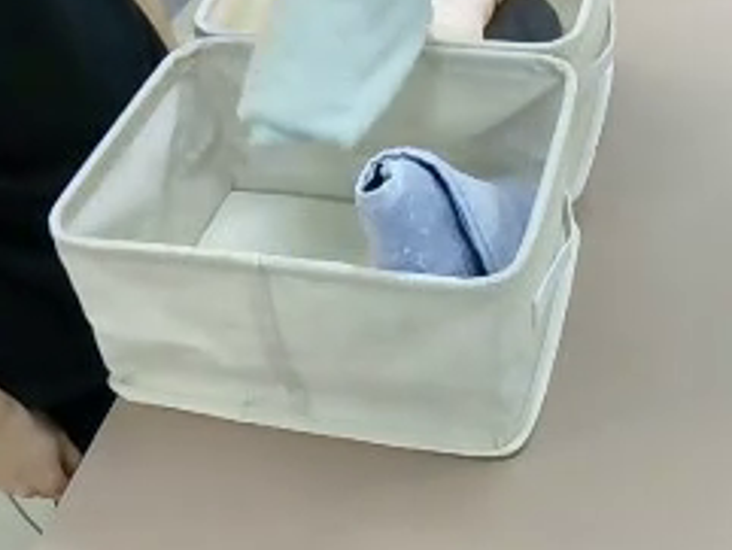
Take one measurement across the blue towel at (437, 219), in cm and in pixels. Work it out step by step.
True size ≈ 5.8 cm
Endpoints: (420, 271), (455, 167)
Size in the image = sqrt((455 - 420)^2 + (271 - 167)^2) = 110 px
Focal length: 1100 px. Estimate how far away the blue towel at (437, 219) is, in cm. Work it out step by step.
Depth = focal length * true size / size in the image = 1100 * 5.8 / 110 = 58.0 cm
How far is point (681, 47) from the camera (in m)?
0.916
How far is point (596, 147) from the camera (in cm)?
82.9
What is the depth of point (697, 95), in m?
0.867
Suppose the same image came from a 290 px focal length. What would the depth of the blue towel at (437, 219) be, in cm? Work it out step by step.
Depth = focal length * true size / size in the image = 290 * 5.8 / 110 = 15.3 cm
